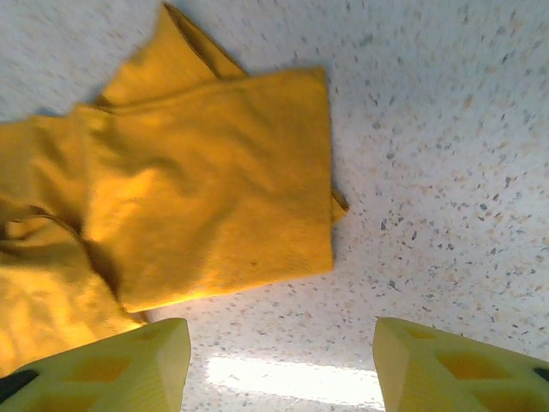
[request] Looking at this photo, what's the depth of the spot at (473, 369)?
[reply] 2.8 inches
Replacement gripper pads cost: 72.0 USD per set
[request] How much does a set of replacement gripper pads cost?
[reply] A set of replacement gripper pads costs 72.0 USD.
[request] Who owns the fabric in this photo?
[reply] Can't tell from the photo.
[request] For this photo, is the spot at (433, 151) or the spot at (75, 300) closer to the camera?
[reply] The spot at (433, 151)
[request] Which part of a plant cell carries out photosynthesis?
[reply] The chloroplast.
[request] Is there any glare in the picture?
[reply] Yes, a bright patch near the bottom.
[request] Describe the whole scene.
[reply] A mustard-orange piece of fabric lies partly folded on a pale, speckled surface, running off the left side of the view. Two yellowish gripper fingers reach in from the bottom corners. A bright patch of light shows on the surface between them.
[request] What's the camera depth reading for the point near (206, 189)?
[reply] 7.8 inches
